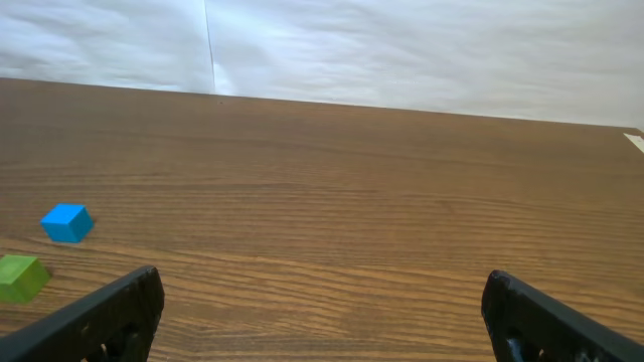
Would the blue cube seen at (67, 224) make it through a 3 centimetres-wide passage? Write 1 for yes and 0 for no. 0
